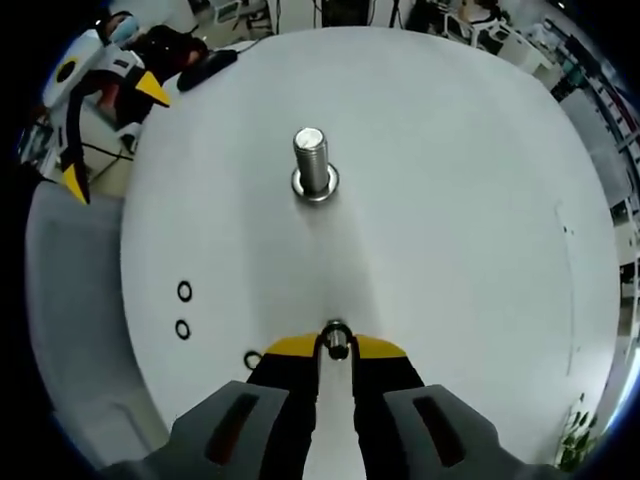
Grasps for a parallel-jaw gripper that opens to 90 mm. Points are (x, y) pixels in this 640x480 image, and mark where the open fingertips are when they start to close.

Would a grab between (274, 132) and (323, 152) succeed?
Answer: No

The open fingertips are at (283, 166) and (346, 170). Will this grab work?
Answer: Yes

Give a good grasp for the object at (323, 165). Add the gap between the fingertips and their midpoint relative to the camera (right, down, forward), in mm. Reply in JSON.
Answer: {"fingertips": [[283, 171], [343, 160]], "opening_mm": 40, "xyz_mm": [-9, -52, 134]}

